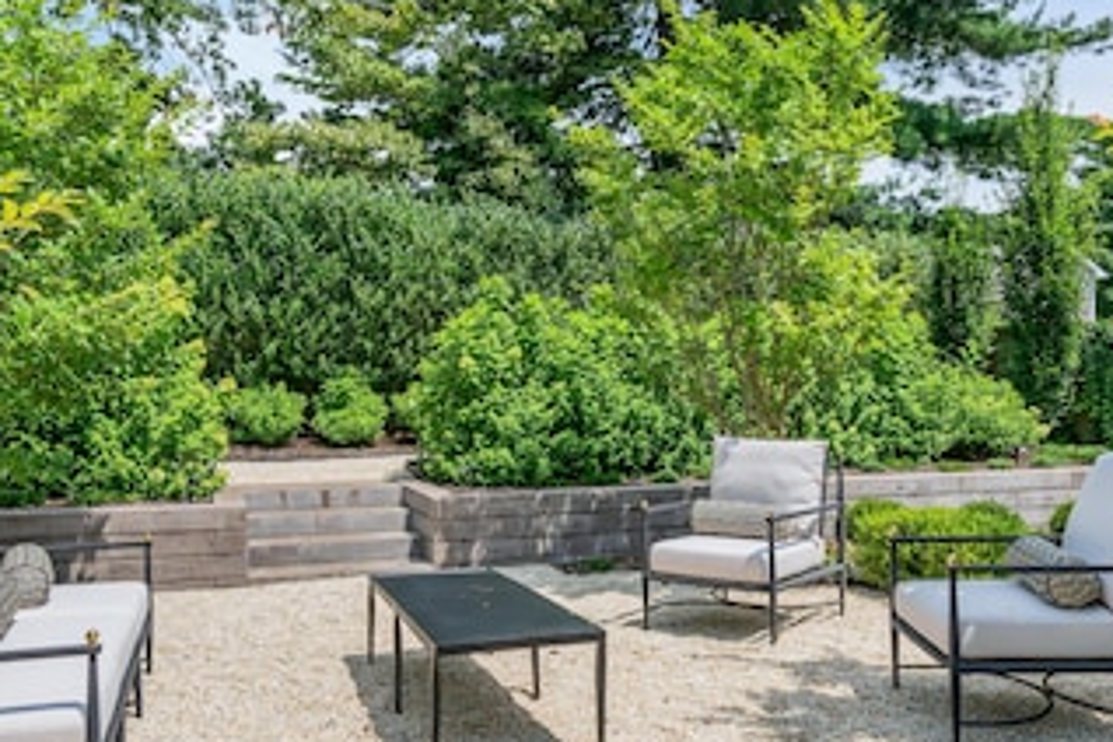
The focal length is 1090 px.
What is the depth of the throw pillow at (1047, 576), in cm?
418.0
